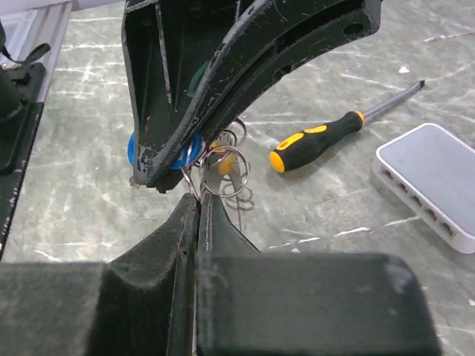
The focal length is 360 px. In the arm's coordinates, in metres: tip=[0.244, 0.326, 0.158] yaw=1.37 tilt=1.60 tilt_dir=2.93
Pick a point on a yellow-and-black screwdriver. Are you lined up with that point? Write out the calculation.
Yellow-and-black screwdriver: pixel (300, 150)
Spot straight below the gripper: (235, 320)
Gap right in the image ≈ 0.064 m
Gap up in the image ≈ 0.132 m
Image right, in the arm's axes = (cos(yaw), sin(yaw)) = (cos(1.37), sin(1.37)) = (0.199, 0.980)
Image up, in the arm's axes = (-sin(yaw), cos(yaw)) = (-0.980, 0.199)
Move = gap right × image right + gap up × image up = 0.064 × (0.199, 0.980) + 0.132 × (-0.980, 0.199) = (-0.117, 0.089) m
Target = tip + move = (0.244, 0.326) + (-0.117, 0.089) = (0.127, 0.415) m
Length of the move = √((-0.117)² + 0.089²) = 0.147 m
Lined up (within 0.02 m)? 0.147 ≥ 0.02, so no
